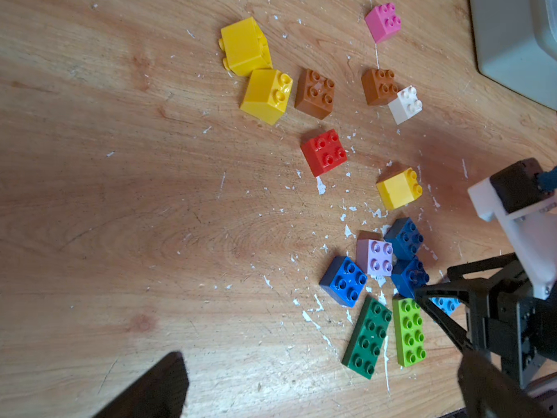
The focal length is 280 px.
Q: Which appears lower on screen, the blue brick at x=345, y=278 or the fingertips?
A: the fingertips
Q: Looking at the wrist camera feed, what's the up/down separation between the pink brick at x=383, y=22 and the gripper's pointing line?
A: 0.125 metres up
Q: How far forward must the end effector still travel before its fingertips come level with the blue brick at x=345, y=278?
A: around 0.135 metres
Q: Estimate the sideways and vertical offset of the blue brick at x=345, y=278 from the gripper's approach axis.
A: 0.023 metres to the right, 0.079 metres down
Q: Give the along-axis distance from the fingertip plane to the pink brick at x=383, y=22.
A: around 0.320 metres
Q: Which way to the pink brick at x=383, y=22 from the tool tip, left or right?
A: right
